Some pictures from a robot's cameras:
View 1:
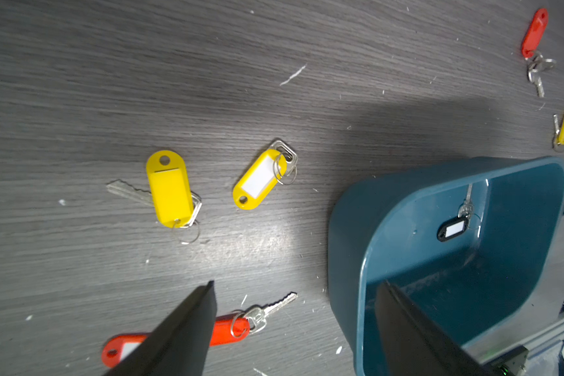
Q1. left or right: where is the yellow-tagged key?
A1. Left

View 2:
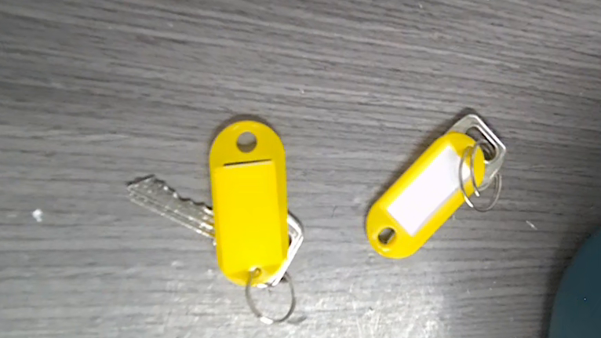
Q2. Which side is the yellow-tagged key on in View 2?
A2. Right

